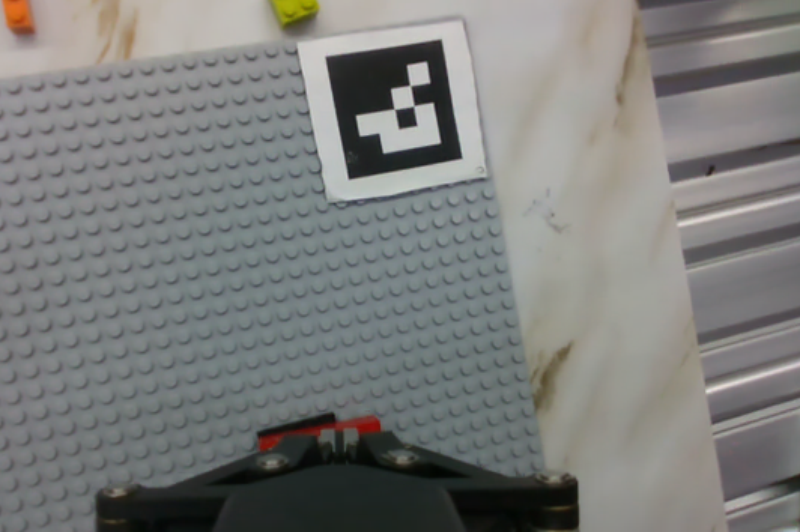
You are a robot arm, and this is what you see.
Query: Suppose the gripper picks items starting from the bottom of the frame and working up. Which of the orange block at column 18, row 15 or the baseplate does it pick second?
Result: The orange block.
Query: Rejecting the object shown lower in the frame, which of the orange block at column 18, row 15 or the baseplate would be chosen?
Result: The orange block.
